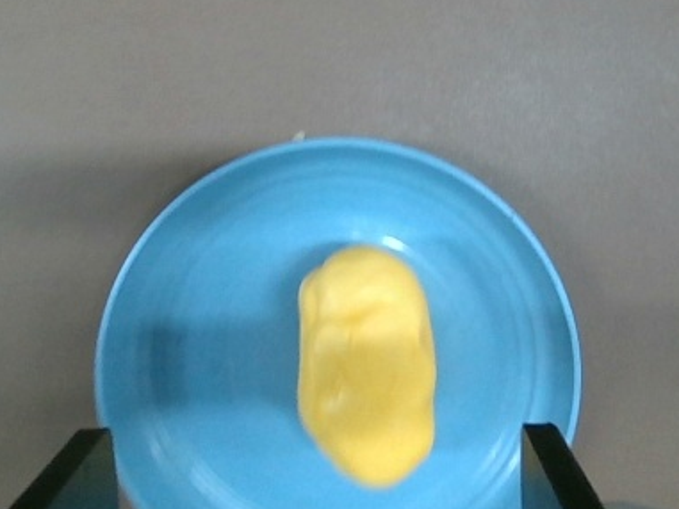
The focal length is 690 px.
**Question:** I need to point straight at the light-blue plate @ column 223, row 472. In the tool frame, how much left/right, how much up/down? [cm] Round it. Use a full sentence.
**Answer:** Aligning the claw with the light-blue plate @ column 223, row 472 in the end effector's frame takes 5 centimeters left and 8 centimeters down.

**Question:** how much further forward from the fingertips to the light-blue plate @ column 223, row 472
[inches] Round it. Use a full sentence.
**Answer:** To be level with the light-blue plate @ column 223, row 472, the gripper must still advance 5 inches.

